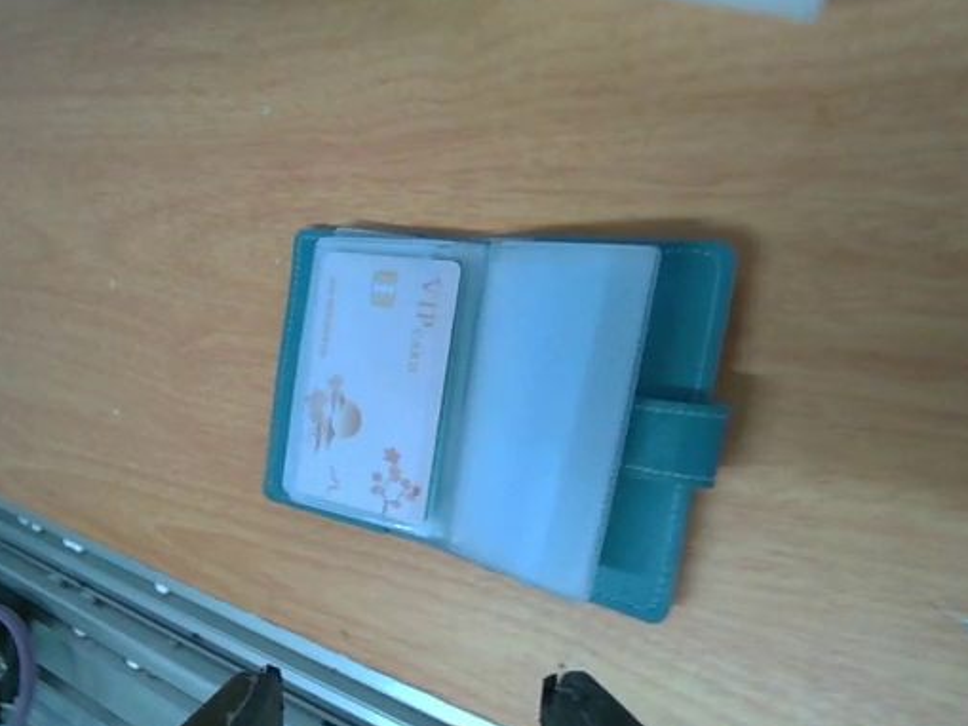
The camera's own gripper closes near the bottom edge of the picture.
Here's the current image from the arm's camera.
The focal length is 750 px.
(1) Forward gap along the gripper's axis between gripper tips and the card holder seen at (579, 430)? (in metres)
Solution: Roughly 0.111 metres
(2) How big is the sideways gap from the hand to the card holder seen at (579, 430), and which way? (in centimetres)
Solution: 4.4 centimetres right
